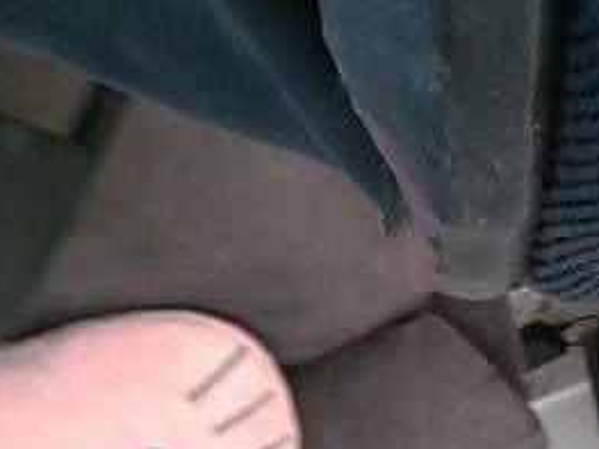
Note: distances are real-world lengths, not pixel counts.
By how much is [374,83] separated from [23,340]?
2.560ft

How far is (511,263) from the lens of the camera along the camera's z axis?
80mm

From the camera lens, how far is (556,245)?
0.244 feet

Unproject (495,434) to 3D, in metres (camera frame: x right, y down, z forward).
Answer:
(0.192, 0.204, 0.867)

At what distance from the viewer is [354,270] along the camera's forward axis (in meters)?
0.853

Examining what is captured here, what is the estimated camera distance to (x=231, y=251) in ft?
2.620

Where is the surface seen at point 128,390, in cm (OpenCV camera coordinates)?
(-14.1, 14.0, 78.9)

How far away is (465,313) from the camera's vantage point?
36.06 inches

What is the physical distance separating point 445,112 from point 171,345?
75.5cm

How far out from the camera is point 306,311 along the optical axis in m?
0.878

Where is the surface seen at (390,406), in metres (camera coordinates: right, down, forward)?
(0.090, 0.178, 0.886)

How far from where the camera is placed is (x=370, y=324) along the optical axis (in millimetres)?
908

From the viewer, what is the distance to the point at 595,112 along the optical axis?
62mm

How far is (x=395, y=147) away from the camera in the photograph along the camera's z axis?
0.237 feet
